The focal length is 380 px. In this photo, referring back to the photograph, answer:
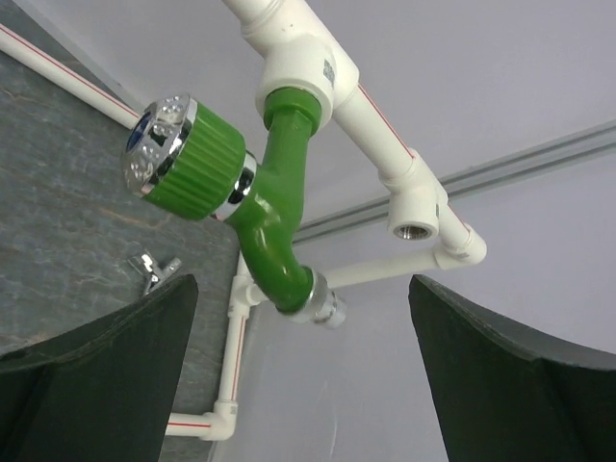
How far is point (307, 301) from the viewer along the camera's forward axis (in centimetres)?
14.6

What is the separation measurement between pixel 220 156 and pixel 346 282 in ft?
1.247

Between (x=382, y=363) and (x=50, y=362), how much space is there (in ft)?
1.571

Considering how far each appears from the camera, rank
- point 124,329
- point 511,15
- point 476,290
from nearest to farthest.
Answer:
point 124,329, point 511,15, point 476,290

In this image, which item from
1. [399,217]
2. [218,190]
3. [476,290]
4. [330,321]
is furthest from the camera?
[476,290]

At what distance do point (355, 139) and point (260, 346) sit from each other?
502 millimetres

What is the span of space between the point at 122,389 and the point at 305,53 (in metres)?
0.154

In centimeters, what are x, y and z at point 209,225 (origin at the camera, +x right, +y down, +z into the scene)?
(-15.9, -1.0, 61.9)

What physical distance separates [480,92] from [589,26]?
12.0 centimetres

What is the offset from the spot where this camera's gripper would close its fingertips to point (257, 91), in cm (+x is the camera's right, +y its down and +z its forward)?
(-2.1, -8.7, 2.8)

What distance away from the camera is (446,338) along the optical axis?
0.365 feet

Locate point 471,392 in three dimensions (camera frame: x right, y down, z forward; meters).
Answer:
(0.042, 0.041, 0.095)

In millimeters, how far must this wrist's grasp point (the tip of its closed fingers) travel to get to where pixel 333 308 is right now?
19

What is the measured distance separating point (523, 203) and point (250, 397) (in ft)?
1.637

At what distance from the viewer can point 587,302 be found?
0.396m

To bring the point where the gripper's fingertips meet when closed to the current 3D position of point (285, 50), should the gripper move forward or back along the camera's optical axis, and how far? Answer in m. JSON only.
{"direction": "forward", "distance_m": 0.026}

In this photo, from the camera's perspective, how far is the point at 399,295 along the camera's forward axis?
0.546 m

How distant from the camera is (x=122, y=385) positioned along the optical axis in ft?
0.297

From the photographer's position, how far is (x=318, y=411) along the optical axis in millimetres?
514

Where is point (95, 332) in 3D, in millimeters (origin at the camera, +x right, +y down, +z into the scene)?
(-51, 25, 91)

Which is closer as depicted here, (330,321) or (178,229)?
(330,321)

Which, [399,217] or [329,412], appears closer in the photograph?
[399,217]

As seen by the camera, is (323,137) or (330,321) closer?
(330,321)

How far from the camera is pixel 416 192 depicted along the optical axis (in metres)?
0.274

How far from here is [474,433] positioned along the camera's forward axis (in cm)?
9.4

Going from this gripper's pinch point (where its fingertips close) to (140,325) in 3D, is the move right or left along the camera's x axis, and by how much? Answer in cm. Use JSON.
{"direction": "left", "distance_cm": 4.3}

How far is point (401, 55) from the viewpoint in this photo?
461 mm
